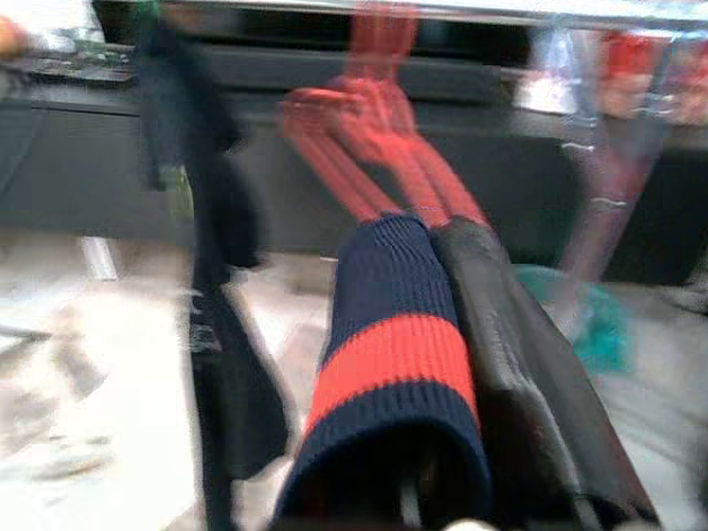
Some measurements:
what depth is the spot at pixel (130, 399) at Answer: 1029 mm
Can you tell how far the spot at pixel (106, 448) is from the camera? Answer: 939 mm
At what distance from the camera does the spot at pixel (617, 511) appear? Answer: 68 mm
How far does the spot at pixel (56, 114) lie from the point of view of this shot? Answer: 954 mm
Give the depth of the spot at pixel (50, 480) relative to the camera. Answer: 887 mm
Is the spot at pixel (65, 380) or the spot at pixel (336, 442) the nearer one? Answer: the spot at pixel (336, 442)
